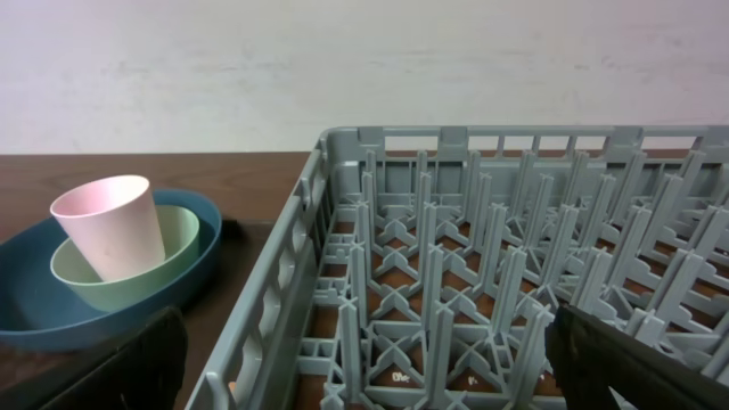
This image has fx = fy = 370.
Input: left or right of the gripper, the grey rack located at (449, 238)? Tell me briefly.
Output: Right.
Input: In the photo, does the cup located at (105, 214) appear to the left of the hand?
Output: yes
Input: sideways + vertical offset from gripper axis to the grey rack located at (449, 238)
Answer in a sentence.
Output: The gripper should go 3.6 inches to the right and 4.9 inches down.
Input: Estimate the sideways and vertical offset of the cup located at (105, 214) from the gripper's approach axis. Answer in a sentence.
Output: Move the gripper 8.1 inches to the left and 2.3 inches down.
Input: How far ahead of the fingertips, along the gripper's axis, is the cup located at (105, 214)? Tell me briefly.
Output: About 7.4 inches.
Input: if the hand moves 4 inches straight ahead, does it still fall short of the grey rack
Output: yes
